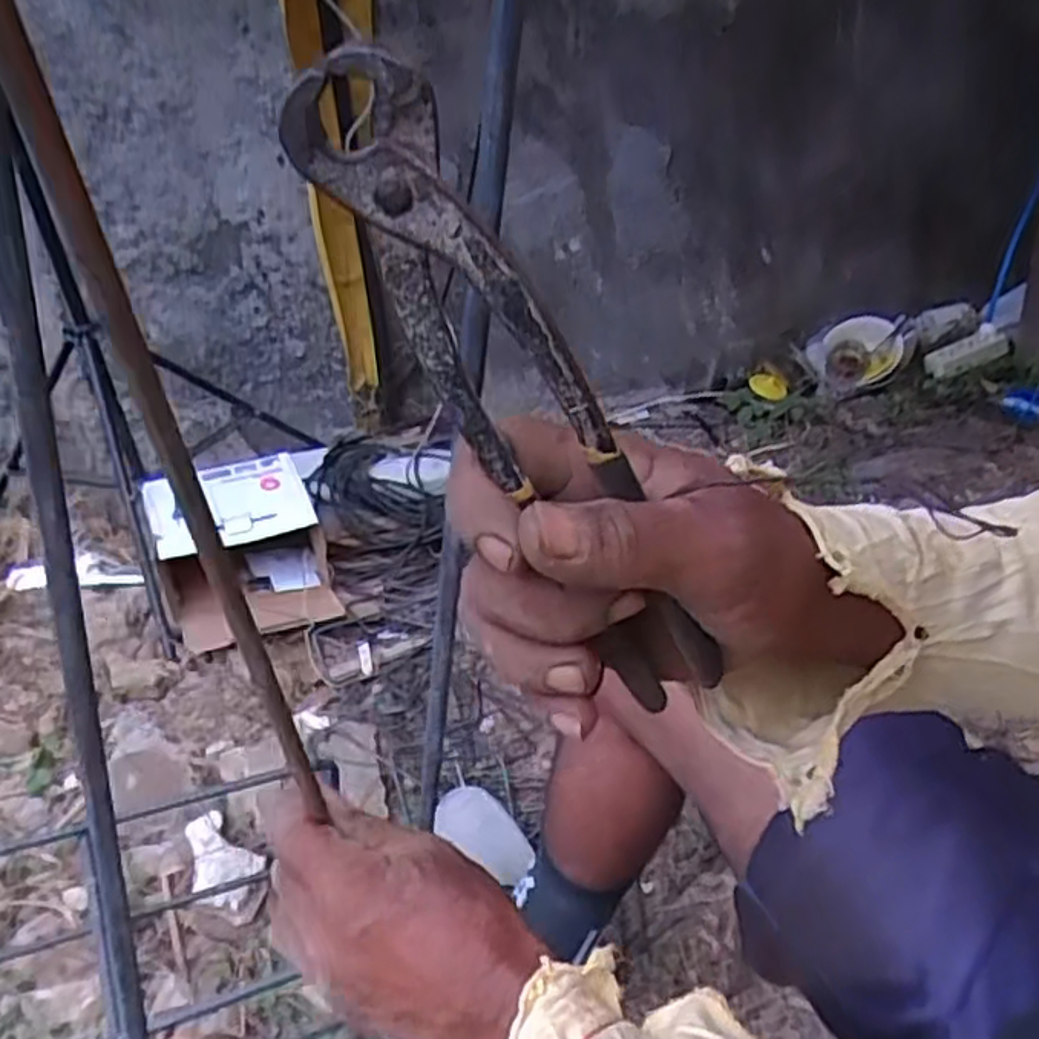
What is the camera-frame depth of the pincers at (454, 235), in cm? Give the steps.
Edge pixels: (321, 59), (710, 687)
True size across the view ≈ 20.5 cm
Size in pixels = sqrt((710 - 321)^2 + (687 - 59)^2) = 739 px
Focal length ≈ 920 px
Depth = focal length * true size / size in pixels = 920 * 20.5 / 739 = 25.5 cm
